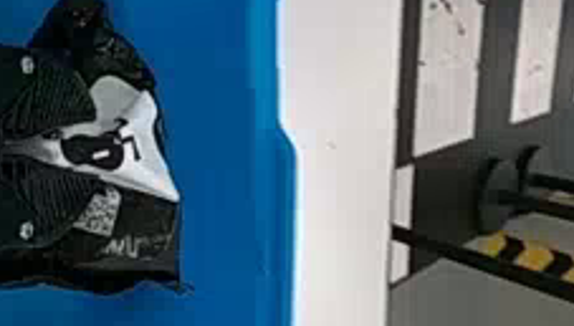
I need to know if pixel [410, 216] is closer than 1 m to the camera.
No

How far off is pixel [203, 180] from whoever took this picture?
0.23 m

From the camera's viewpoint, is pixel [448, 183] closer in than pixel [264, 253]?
No

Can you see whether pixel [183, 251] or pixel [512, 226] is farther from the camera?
Pixel [512, 226]

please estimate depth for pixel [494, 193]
2.27 m

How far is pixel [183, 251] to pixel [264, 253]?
0.04 m

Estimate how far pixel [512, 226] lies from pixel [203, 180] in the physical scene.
2.43 m

